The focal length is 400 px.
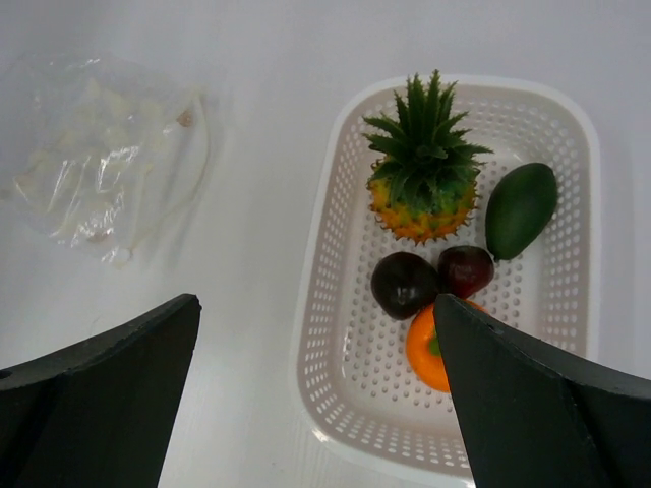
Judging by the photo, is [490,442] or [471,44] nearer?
[490,442]

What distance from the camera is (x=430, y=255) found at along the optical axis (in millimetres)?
423

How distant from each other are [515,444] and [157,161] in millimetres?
534

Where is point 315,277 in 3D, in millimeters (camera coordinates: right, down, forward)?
(-9, 27, 369)

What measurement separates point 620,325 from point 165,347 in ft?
1.39

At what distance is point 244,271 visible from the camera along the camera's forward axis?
18.26 inches

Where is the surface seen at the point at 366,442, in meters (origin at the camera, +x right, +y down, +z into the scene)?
(0.035, 0.165, 0.334)

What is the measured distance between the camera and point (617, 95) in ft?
1.43

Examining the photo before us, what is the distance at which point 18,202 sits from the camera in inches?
21.63

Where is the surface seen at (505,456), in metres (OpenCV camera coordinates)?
(0.042, 0.049, 0.093)

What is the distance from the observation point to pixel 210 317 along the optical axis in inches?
18.04

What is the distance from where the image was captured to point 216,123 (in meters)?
0.52

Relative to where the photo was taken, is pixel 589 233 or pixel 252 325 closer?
pixel 589 233

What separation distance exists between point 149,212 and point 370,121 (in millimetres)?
350

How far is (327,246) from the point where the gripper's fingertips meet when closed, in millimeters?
242

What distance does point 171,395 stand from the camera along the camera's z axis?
0.12 meters

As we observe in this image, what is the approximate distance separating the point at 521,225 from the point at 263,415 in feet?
1.05

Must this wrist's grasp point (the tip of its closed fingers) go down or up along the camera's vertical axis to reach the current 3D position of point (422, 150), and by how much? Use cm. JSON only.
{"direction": "up", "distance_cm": 8.9}

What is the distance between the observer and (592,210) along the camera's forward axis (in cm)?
32.7

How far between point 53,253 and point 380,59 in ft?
1.62

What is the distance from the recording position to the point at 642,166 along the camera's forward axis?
41.1cm

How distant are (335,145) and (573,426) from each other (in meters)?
0.35

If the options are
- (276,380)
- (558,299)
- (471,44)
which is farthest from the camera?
(471,44)

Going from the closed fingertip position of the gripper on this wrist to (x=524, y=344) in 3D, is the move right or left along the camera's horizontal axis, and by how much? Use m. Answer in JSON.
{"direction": "right", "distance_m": 0.052}

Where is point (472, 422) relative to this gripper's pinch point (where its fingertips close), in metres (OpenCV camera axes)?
(0.046, 0.030, -0.036)

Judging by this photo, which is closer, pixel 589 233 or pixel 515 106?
pixel 589 233

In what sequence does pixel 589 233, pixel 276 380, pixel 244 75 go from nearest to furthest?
1. pixel 589 233
2. pixel 276 380
3. pixel 244 75
